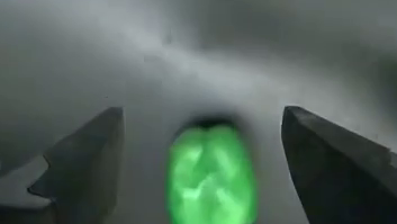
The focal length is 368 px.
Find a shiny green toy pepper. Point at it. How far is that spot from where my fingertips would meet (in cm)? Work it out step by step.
Where the fingertips would meet: at (213, 128), depth: about 10.9 cm
Shiny green toy pepper: at (210, 183), depth: about 27.1 cm
Ahead = object depth - fingertip depth = 27.1 - 10.9 = 16.2 cm
Right of the fingertips: about 1.3 cm
Down from the fingertips: about 6.8 cm
Straight-line distance = sqrt(ahead^2 + right^2 + down^2) = sqrt(16.2^2 + 1.3^2 + 6.8^2) = 17.6 cm
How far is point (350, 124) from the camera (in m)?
0.313
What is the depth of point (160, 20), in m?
0.325
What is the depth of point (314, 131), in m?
0.087
